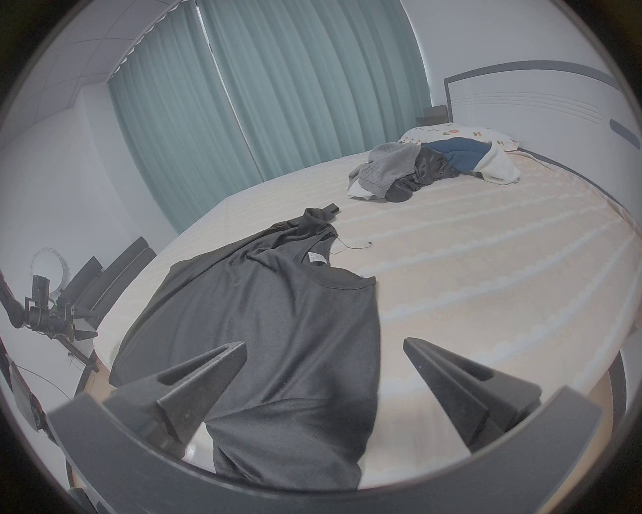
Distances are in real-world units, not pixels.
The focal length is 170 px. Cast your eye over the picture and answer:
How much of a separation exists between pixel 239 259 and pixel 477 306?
418 millimetres

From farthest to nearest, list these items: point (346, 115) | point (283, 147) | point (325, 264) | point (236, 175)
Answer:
point (236, 175), point (283, 147), point (346, 115), point (325, 264)

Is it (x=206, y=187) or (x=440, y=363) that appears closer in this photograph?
(x=440, y=363)

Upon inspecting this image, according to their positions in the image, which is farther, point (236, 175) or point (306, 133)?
point (236, 175)

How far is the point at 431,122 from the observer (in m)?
1.04

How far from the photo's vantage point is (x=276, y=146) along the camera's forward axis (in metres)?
1.37

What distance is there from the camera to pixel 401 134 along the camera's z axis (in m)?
1.30

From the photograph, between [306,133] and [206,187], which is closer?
[306,133]

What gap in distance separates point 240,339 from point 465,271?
0.999 ft

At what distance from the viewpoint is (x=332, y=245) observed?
309 mm

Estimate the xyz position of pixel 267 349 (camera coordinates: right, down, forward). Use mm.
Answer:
(-61, 107, 182)

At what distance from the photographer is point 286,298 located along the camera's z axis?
0.24m

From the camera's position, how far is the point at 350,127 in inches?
48.96

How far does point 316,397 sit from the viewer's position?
12.9 cm

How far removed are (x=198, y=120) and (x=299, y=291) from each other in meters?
2.03

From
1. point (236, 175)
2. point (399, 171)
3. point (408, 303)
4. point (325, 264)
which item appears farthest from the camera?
point (236, 175)

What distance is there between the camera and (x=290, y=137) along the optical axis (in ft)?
4.34

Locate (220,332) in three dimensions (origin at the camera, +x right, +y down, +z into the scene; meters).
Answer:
(-0.145, 0.110, 0.218)

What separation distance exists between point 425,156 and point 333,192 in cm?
29.4

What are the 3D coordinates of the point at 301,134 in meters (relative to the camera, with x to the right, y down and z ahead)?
(-0.165, -1.063, 1.304)

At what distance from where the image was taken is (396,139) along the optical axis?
1.32m

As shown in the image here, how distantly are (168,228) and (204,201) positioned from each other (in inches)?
33.32

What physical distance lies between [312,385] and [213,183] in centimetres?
207.3
